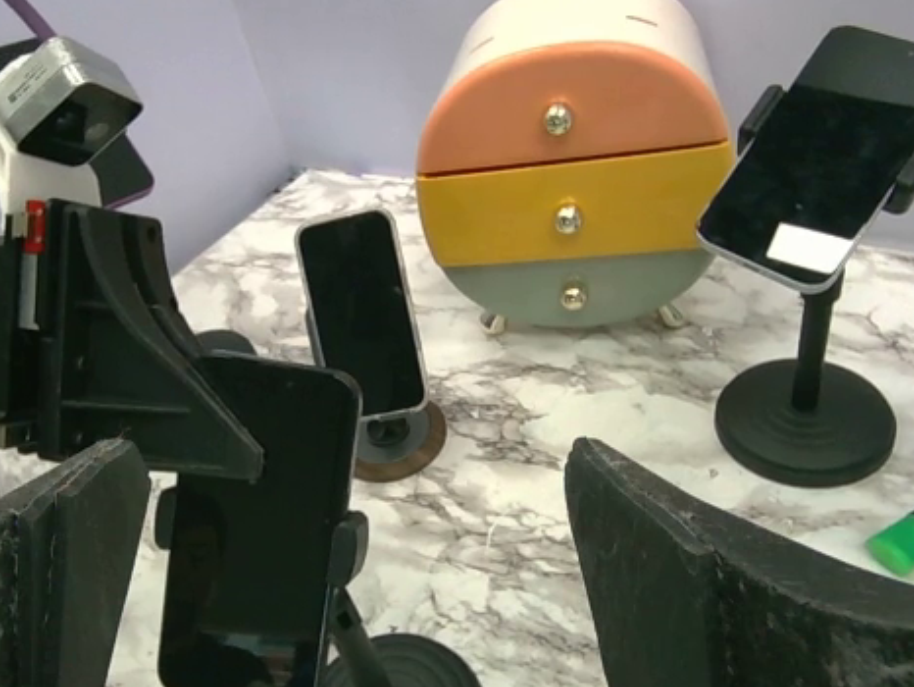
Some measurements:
camera depth of the phone near (x=812, y=181): 38.3 cm
the phone near (x=812, y=181) width, estimated: 7.1 cm
